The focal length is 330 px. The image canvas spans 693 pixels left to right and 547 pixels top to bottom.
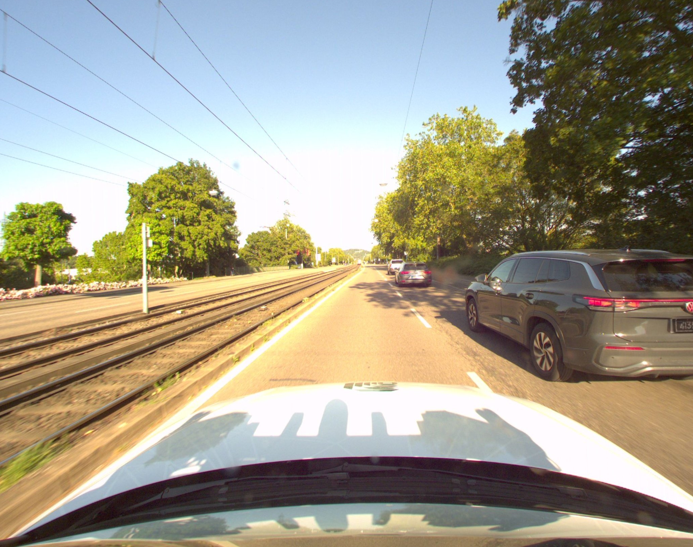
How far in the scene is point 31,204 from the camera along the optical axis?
24564 millimetres

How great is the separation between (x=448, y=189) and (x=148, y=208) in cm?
3513

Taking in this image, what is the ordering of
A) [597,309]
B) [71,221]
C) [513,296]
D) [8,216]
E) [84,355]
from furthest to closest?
[71,221] → [8,216] → [84,355] → [513,296] → [597,309]

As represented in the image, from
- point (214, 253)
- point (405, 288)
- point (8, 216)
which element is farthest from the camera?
point (214, 253)

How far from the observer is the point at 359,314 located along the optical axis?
30.4 feet

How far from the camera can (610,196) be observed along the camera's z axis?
10.9 meters

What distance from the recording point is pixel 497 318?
213 inches

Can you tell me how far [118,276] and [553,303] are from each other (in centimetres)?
6564

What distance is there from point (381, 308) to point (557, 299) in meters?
6.70

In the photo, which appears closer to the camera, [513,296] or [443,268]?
[513,296]

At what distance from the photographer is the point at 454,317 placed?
27.9 feet

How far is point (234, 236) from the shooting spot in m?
48.7

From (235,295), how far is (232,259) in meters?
36.3

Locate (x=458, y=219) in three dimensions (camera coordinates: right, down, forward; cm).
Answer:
(1026, -487, 2901)

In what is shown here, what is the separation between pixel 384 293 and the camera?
1519 cm

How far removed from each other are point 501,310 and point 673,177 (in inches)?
315

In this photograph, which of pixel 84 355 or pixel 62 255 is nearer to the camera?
pixel 84 355

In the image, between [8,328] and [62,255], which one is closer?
[8,328]

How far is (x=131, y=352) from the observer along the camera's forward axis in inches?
290

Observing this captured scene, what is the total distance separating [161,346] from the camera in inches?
294

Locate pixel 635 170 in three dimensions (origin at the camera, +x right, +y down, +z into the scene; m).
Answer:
(7.98, -2.81, 8.42)

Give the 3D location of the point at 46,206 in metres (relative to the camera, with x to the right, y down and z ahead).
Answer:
(-20.69, -4.60, 23.87)

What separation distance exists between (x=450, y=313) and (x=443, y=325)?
1705mm
